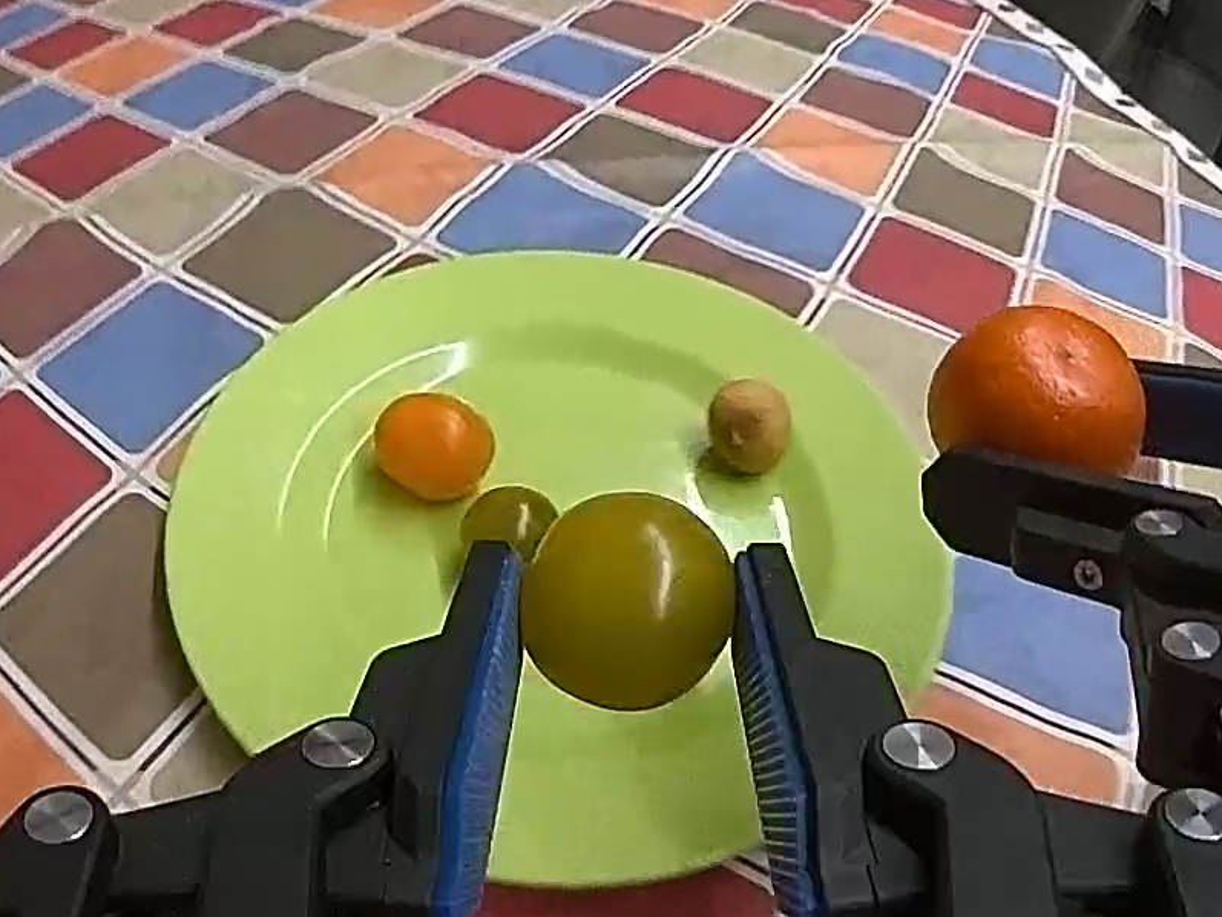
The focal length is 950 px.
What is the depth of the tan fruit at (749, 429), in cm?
28.1
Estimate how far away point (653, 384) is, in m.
0.308
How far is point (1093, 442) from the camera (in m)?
0.139
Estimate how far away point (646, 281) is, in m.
0.329
